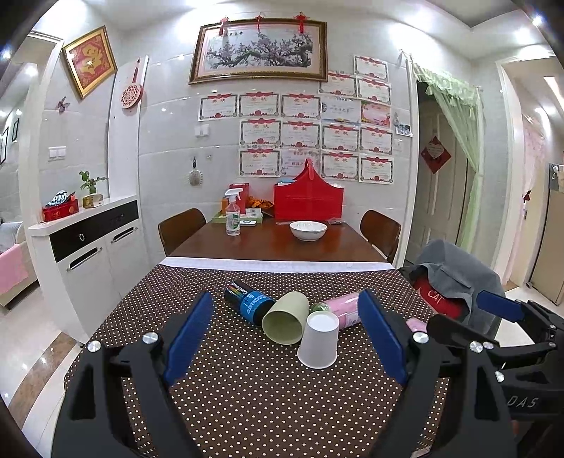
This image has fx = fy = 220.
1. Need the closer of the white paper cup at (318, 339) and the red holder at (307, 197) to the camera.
The white paper cup.
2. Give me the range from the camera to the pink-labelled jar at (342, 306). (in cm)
40.3 cm.
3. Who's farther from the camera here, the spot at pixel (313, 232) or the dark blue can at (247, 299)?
The spot at pixel (313, 232).
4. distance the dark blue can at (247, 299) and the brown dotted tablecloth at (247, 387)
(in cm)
18.6 cm.
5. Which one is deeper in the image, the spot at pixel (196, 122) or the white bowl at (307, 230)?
The spot at pixel (196, 122).
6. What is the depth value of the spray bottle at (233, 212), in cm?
97.0 cm.
